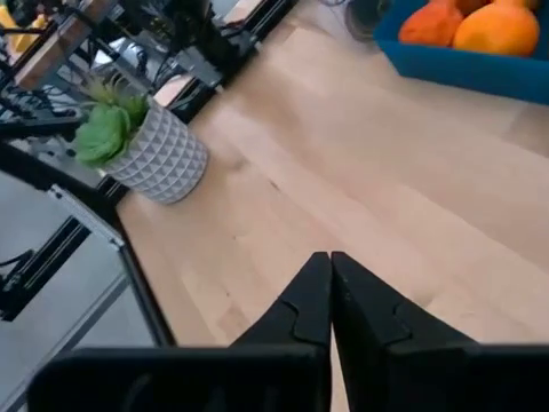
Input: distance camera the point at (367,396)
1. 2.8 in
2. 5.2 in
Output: 1. 2.8 in
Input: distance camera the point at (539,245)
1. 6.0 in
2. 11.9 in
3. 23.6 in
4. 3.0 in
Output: 2. 11.9 in
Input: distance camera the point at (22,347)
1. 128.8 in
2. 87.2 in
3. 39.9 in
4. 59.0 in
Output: 2. 87.2 in
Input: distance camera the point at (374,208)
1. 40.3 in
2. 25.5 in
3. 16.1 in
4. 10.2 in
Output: 3. 16.1 in
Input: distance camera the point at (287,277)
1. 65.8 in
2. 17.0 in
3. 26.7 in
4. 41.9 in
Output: 2. 17.0 in
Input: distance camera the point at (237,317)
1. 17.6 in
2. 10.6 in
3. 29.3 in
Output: 1. 17.6 in
